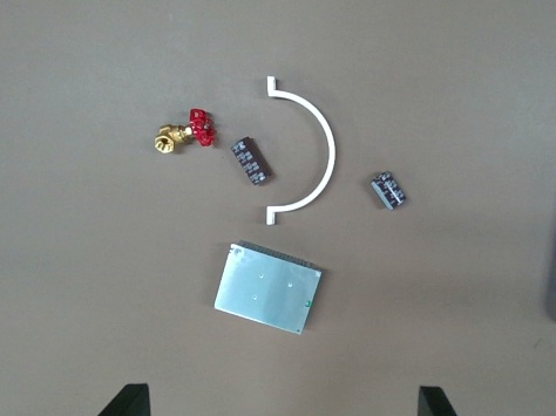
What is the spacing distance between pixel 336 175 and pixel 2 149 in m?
0.48

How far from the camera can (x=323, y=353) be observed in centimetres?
67.5

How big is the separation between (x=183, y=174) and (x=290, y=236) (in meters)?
0.17

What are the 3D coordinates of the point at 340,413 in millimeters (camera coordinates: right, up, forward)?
(98, -321, 684)

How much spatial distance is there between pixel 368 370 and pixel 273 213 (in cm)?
28.2

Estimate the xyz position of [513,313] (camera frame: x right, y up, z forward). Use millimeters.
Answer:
(348, -156, 637)

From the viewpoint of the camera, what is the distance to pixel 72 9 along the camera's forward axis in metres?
0.65

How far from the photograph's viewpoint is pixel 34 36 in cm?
65.8

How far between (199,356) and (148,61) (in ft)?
1.43

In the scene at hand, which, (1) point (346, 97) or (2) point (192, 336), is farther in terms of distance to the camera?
(2) point (192, 336)

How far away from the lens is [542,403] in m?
0.65

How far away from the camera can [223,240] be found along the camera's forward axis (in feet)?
2.19

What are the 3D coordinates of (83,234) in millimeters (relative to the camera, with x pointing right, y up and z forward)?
(-285, -41, 688)

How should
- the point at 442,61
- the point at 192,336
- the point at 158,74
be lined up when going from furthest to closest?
1. the point at 192,336
2. the point at 158,74
3. the point at 442,61

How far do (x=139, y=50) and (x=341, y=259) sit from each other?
0.40m

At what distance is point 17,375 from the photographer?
72.9cm

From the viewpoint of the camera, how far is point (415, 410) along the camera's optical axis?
0.67m

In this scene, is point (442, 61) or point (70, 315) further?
point (70, 315)

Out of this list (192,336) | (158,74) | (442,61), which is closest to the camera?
(442,61)

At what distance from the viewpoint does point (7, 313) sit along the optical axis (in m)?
0.72

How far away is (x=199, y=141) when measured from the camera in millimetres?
614

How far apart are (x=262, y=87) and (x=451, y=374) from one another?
505mm
